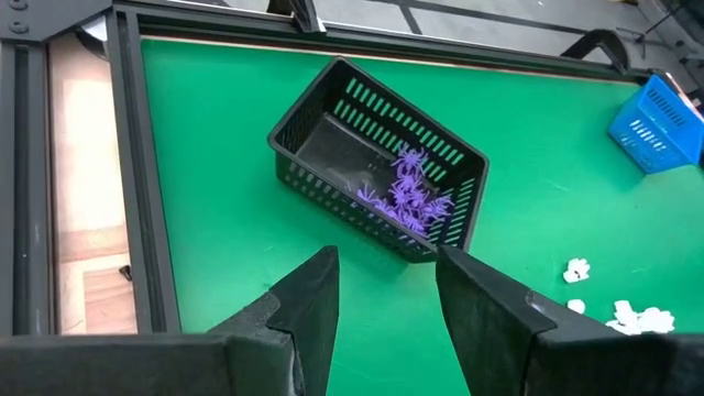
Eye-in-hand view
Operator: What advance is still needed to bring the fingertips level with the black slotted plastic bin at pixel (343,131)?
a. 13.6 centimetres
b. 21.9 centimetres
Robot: b
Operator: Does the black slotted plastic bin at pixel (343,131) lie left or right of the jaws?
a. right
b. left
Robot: b
